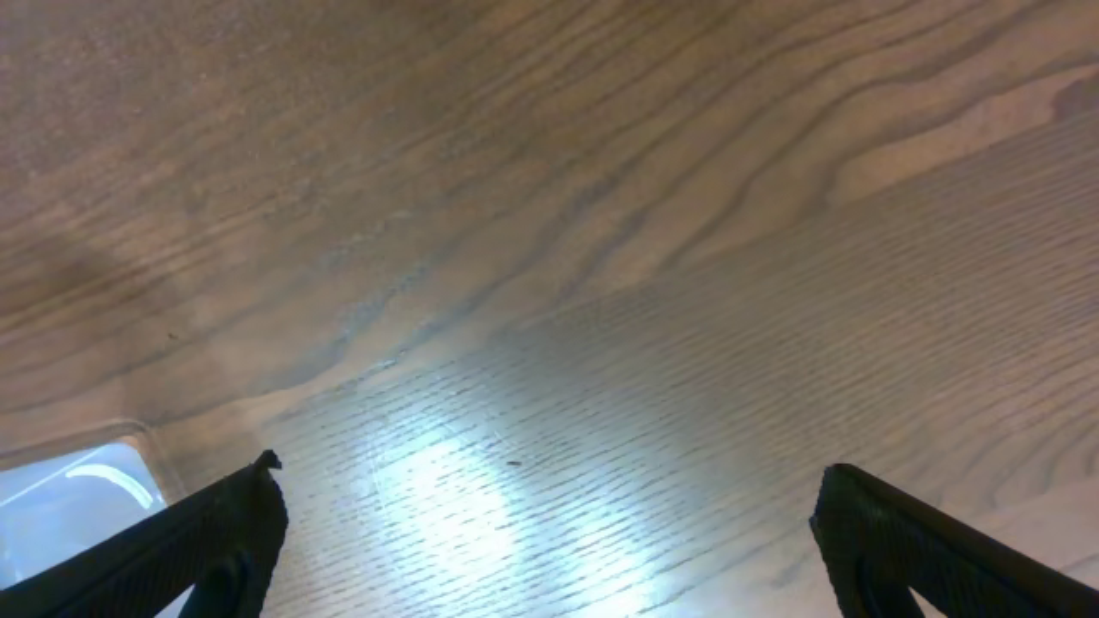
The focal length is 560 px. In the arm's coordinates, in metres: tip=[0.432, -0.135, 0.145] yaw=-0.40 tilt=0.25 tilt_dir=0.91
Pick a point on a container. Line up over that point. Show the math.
Container: at (78, 490)
Where the gripper would land: (523, 320)
Offset right in the image ≈ -0.205 m
Offset up in the image ≈ -0.080 m
Image right, in the arm's axes = (cos(yaw), sin(yaw)) = (cos(-0.40), sin(-0.40)) = (0.921, -0.389)
Image up, in the arm's axes = (-sin(yaw), cos(yaw)) = (0.389, 0.921)
Move = offset right * image right + offset up * image up = -0.205 * (0.921, -0.389) + (-0.080) * (0.389, 0.921) = (-0.220, 0.006) m
Goal = tip + move = (0.432, -0.135) + (-0.220, 0.006) = (0.212, -0.129) m
Distance to move = sqrt((-0.220)^2 + 0.006^2) = 0.220 m
Lined up already (within 0.02 m)? 0.220 >= 0.02, so no
